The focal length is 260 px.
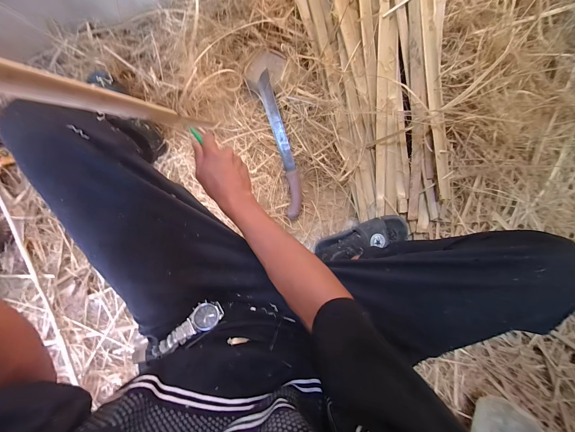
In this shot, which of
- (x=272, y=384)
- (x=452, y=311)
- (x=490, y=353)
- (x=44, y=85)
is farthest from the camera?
(x=490, y=353)

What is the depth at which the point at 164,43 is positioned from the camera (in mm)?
751

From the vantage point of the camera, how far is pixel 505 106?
0.682m

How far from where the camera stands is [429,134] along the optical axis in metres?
0.672

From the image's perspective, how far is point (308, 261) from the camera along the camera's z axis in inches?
13.73

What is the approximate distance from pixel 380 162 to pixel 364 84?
0.202 m

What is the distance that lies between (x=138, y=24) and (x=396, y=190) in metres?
0.857

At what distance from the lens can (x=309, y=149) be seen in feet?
2.427

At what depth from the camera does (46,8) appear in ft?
2.106

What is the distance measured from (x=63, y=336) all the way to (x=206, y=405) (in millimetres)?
626

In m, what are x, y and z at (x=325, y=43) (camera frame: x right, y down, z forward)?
(0.102, -0.457, 0.695)

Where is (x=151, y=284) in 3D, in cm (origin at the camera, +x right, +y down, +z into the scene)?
(-18.2, 9.1, 35.3)

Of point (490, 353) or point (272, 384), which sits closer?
point (272, 384)

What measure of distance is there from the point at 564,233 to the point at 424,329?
686mm

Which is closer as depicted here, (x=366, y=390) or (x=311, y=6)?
(x=366, y=390)

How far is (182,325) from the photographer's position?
38.1 centimetres

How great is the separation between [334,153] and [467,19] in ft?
1.563

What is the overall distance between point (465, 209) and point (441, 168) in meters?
0.158

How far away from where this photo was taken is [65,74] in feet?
2.505

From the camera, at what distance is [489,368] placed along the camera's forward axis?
74.9 centimetres

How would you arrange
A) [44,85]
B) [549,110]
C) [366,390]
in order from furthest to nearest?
[549,110], [366,390], [44,85]

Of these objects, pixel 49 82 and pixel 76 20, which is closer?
pixel 49 82

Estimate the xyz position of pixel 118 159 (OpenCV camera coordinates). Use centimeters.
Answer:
(-20.9, -7.0, 32.5)
